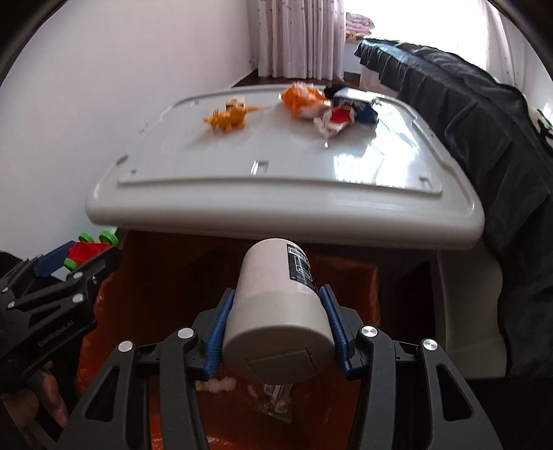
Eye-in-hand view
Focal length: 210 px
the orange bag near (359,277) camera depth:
231 mm.
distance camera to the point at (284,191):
230 mm.
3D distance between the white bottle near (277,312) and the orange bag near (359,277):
181 mm.
